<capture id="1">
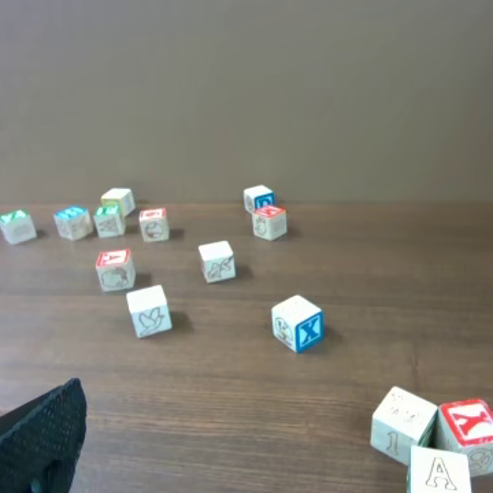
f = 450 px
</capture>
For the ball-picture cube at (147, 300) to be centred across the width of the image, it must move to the right.
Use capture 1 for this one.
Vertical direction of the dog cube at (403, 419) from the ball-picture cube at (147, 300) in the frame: down
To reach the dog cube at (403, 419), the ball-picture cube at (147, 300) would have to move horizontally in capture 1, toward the right.
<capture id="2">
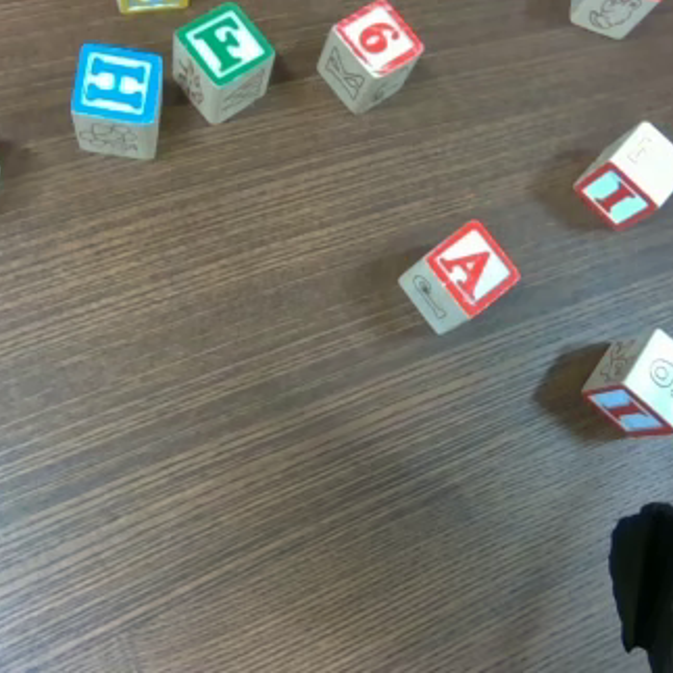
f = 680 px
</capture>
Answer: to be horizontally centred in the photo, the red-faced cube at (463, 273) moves left.
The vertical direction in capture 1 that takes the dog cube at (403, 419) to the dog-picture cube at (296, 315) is up.
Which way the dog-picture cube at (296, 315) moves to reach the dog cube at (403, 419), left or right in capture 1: right.
